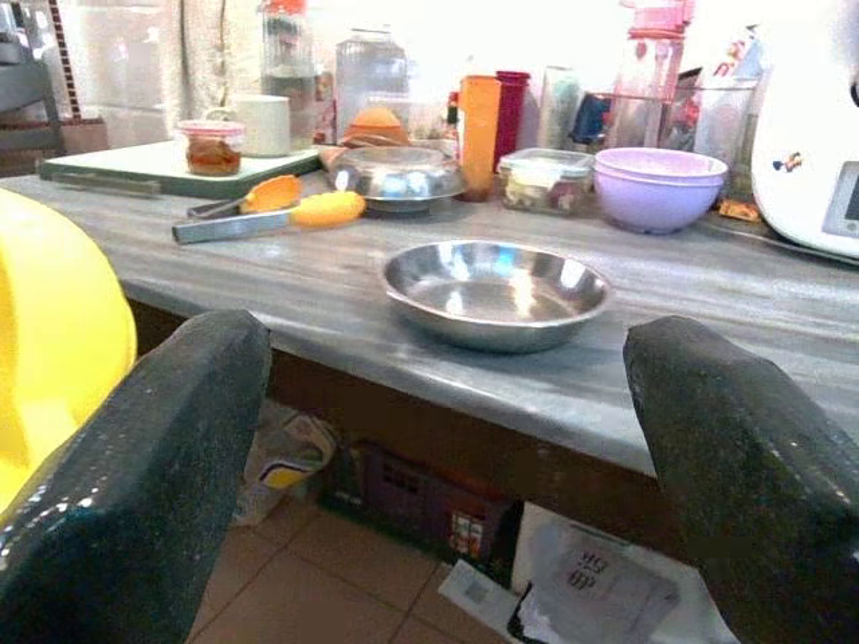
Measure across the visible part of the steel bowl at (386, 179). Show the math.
Physical span ≈ 15.7 cm
Endpoints: (330, 179), (463, 179)
Span in the image = 463 − 330 = 133 px
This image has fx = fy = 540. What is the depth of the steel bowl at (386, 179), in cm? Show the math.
Distance = focal length × physical span ÷ span in the image = 540 × 15.7 ÷ 133 = 63.7 cm
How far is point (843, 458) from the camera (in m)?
0.057
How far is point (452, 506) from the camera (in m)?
0.990
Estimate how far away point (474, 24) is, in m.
0.901
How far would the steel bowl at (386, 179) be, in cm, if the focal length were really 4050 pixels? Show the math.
Distance = focal length × physical span ÷ span in the image = 4050 × 15.7 ÷ 133 = 478.1 cm
